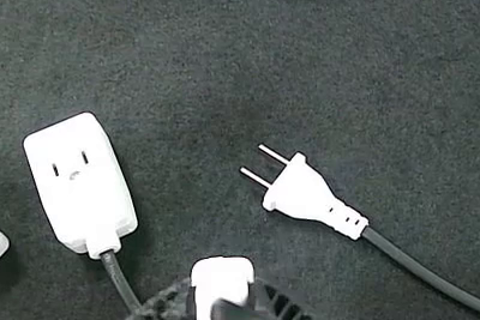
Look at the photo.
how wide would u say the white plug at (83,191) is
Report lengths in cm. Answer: 3.2 cm
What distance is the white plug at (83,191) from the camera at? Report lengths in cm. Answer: 20.4 cm
